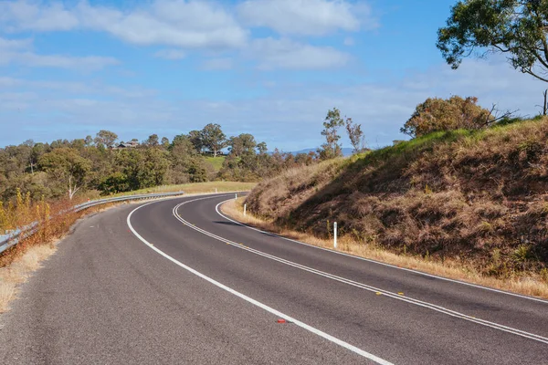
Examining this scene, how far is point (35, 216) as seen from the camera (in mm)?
15102

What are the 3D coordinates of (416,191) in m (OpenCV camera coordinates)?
(6.06, 0.37, 17.78)

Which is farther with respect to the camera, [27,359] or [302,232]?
[302,232]

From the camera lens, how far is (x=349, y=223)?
19.0 meters

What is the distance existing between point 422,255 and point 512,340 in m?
8.30

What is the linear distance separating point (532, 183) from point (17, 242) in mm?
15594

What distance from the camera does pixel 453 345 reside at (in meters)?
5.72

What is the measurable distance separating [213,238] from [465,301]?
11.1 metres

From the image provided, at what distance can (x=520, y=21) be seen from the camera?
699 inches

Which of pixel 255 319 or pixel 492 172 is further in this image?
pixel 492 172

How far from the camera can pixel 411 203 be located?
16672mm

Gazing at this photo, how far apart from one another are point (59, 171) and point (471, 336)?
79.9m

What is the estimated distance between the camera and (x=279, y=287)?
354 inches

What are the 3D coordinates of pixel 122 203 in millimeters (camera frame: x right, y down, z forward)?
(-14220, 2019, 39188)

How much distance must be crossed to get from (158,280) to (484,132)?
15369 mm

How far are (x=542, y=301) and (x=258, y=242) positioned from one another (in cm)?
1038

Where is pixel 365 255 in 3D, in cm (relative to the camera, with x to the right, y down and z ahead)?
(319, 252, 1448)

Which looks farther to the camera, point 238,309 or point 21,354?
point 238,309

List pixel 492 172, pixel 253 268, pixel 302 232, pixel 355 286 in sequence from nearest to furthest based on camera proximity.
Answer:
pixel 355 286
pixel 253 268
pixel 492 172
pixel 302 232

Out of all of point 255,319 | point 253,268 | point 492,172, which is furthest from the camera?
point 492,172

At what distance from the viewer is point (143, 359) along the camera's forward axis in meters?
5.07

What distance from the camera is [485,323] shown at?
6.80m

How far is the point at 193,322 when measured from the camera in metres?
6.47
